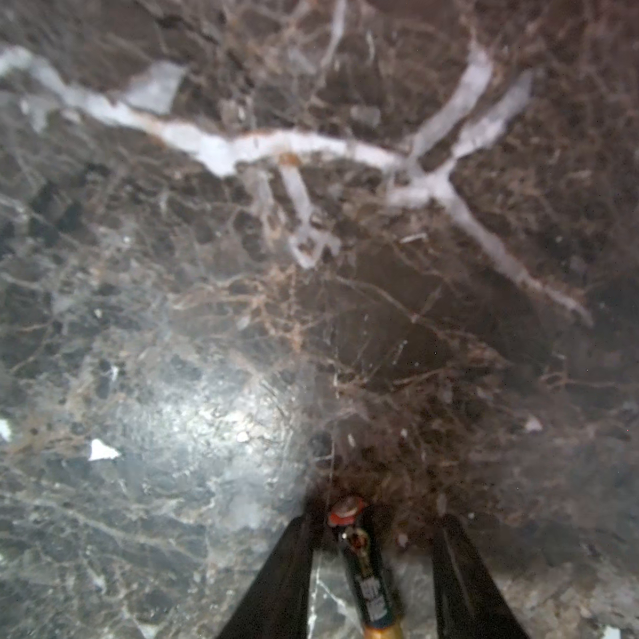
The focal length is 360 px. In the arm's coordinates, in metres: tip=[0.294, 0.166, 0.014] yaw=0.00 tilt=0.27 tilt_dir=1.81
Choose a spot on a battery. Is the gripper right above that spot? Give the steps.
Battery: pixel (350, 516)
Where the gripper would land: (365, 537)
Gap right in the image ≈ -0.004 m
Gap up in the image ≈ 0.007 m
Image right, in the arm's axes = (cos(yaw), sin(yaw)) = (cos(0.00), sin(0.00)) = (1.000, 0.000)
Image up, in the arm's axes = (-sin(yaw), cos(yaw)) = (0.000, 1.000)
Move = gap right × image right + gap up × image up = -0.004 × (1.000, 0.000) + 0.007 × (0.000, 1.000) = (-0.004, 0.007) m
Goal = tip + move = (0.294, 0.166) + (-0.004, 0.007) = (0.290, 0.173) m
Length of the move = √((-0.004)² + 0.007²) = 0.008 m
Lined up (within 0.02 m)? 0.008 < 0.02, so yes
